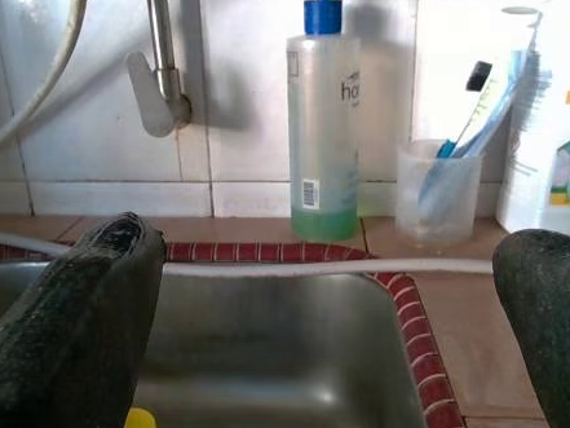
Prompt: The point at x=225, y=127 further away than the point at x=91, y=357?
Response: yes

Prompt: Give me the range from the camera to the point at x=47, y=281.
Response: Close to 0.070m.

Prompt: Can you tell how far the point at x=124, y=84 is from the camera?
Response: About 0.484m.

Prompt: Is the gap between the camera and the point at x=74, y=336 smaller than 0.1m?
Response: yes

Prompt: Estimate, in the real 3D scene, the distance from the point at x=225, y=127 to the point at x=425, y=326.
Response: Somewhere around 0.265m.

Prompt: How far away does the point at x=425, y=326 sit from the point where this was shot?
Response: Around 0.338m.

Prompt: Depth to the point at x=524, y=185, please.
Response: The point at x=524, y=185 sits about 0.433m away.

